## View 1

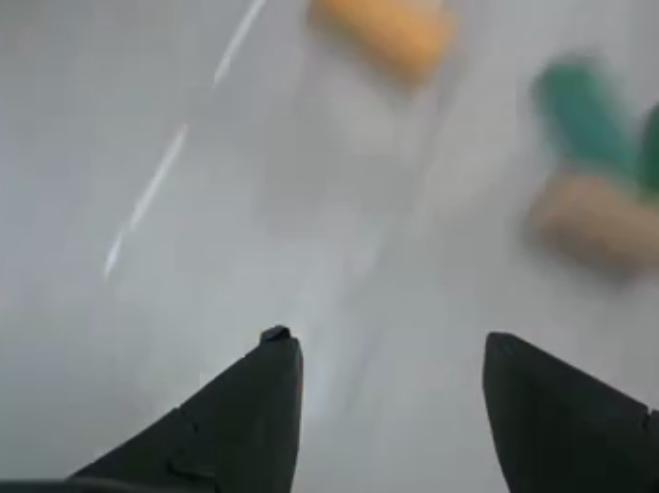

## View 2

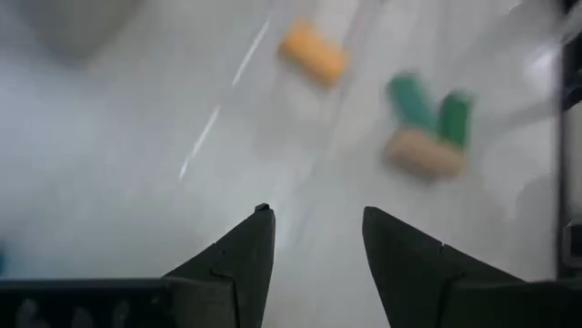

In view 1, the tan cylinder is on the right.
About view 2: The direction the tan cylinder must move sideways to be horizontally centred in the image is left.
